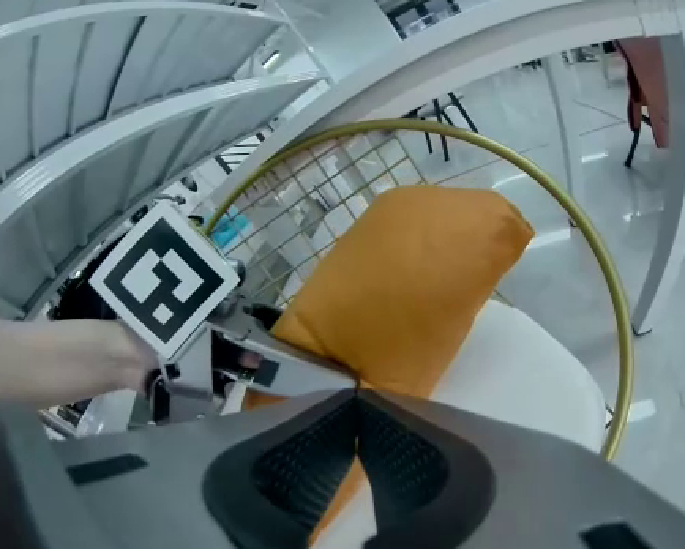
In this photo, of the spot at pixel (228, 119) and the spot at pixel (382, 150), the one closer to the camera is the spot at pixel (382, 150).
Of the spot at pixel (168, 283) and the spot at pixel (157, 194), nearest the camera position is the spot at pixel (168, 283).
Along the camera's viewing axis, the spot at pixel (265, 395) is 15.7 centimeters out.
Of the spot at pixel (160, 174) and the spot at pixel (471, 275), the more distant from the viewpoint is the spot at pixel (160, 174).
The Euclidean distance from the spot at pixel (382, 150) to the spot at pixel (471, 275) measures 21.9 centimeters.
